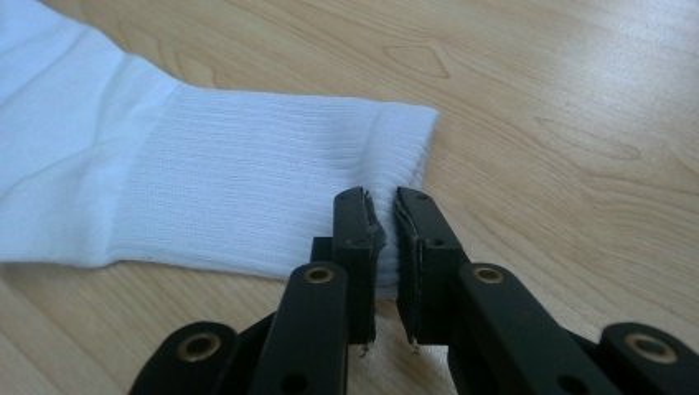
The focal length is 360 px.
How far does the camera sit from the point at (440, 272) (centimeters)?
7.3 cm

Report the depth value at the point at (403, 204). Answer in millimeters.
89 mm

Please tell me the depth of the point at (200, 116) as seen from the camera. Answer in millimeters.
124 mm

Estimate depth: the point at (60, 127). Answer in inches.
4.9 in

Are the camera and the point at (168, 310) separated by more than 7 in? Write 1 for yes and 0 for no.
0

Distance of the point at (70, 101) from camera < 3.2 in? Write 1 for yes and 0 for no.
0

